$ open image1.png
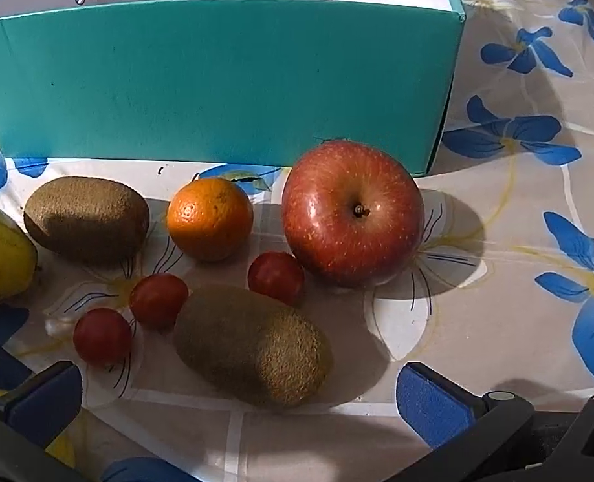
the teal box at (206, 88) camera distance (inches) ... 9.4
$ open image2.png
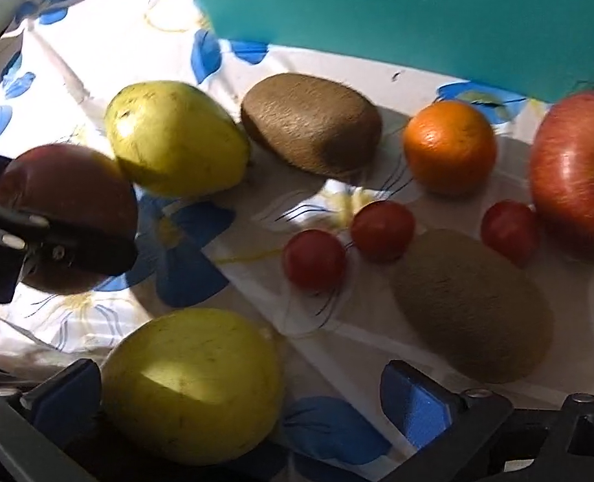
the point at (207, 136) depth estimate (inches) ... 8.2
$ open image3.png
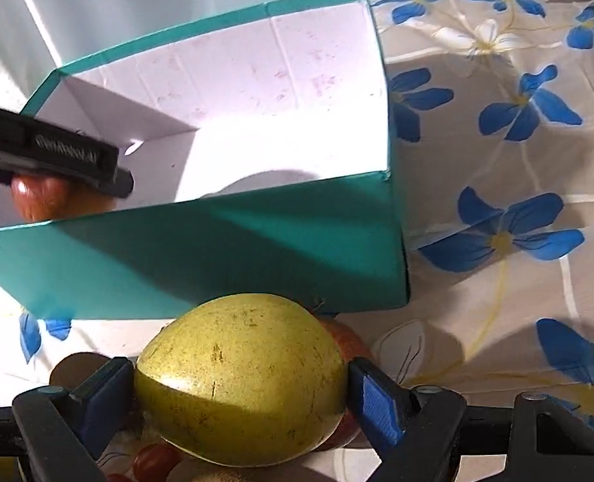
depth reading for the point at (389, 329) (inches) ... 10.7
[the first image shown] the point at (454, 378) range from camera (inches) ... 8.2
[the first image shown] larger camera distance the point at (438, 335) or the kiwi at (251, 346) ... point at (438, 335)
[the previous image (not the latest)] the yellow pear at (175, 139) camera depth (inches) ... 7.9
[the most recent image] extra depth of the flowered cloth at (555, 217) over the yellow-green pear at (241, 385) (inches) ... 6.9
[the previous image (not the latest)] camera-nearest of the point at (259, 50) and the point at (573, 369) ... point at (573, 369)
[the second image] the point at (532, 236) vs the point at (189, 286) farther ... point at (189, 286)
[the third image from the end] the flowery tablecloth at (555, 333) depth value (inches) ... 8.8
